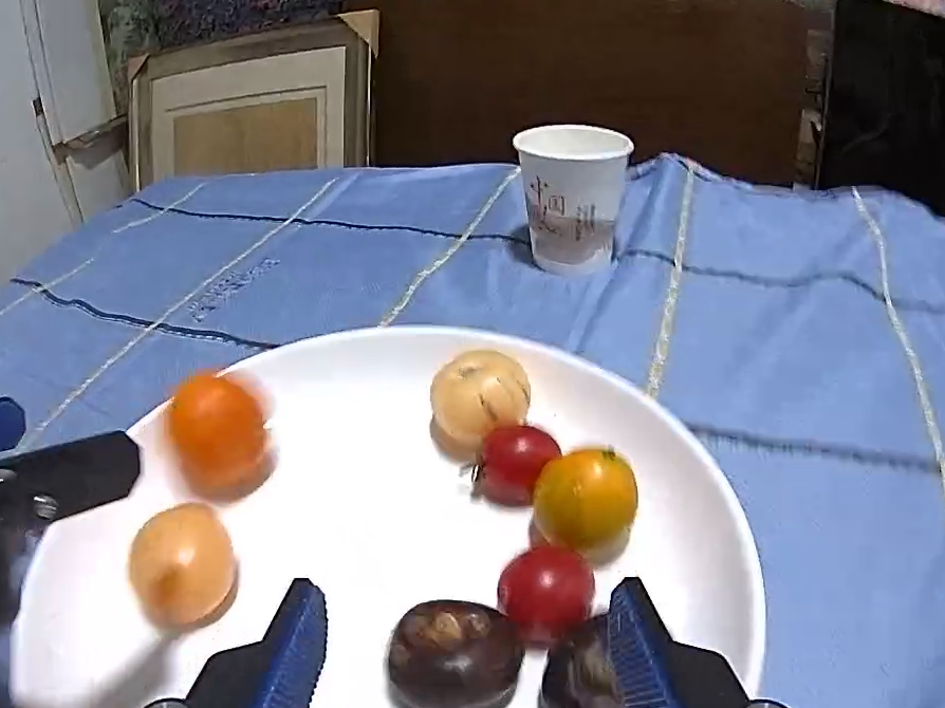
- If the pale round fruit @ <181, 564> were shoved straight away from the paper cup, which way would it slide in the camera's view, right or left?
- Left
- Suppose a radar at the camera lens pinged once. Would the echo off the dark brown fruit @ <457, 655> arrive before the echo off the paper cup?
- Yes
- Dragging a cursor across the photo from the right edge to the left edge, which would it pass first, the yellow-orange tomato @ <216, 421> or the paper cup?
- The paper cup
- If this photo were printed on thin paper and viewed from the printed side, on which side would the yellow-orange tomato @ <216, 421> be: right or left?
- Left
